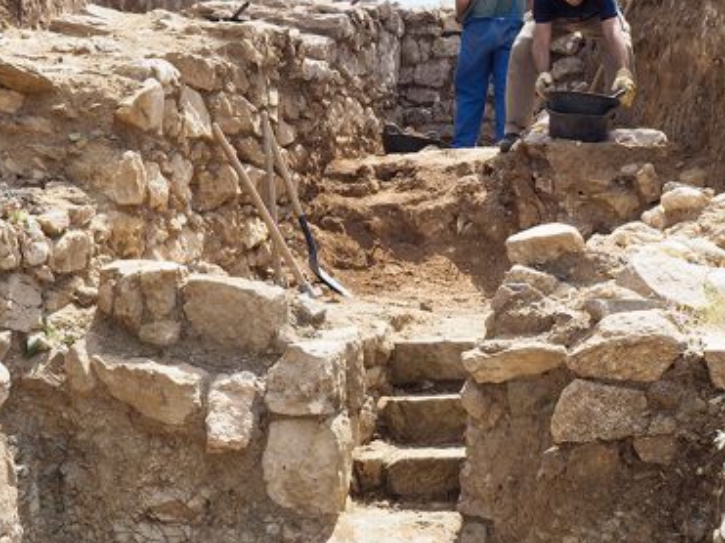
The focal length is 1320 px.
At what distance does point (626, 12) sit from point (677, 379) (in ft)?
19.1

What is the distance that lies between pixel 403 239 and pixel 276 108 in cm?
116

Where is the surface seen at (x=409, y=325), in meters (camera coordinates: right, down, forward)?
(0.23, 0.27, 6.56)

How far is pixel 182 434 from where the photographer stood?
514 centimetres

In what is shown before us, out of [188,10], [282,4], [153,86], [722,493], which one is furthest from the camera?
[282,4]

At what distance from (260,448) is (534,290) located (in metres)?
1.23

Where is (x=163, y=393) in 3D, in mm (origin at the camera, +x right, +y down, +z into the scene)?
(-768, 470, 5060)

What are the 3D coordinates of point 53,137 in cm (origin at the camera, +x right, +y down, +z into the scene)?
(-141, -61, 603)

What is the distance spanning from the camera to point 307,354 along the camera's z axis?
516 cm

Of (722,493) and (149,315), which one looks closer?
(722,493)

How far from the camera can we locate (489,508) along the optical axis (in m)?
4.91

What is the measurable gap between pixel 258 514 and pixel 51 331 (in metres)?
1.09

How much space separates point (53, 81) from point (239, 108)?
1.70 m

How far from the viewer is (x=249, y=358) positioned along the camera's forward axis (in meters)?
5.30

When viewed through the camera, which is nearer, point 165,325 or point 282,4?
point 165,325

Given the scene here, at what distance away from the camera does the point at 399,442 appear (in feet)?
19.2

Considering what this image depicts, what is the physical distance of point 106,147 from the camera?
6076 mm

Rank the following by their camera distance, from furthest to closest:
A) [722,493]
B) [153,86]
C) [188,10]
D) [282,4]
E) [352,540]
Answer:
[282,4] → [188,10] → [153,86] → [352,540] → [722,493]

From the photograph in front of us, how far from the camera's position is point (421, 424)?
585cm

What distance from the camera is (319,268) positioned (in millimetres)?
7811

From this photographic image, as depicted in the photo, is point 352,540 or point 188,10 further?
point 188,10

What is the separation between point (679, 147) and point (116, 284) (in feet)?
13.6

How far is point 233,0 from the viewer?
1053 cm
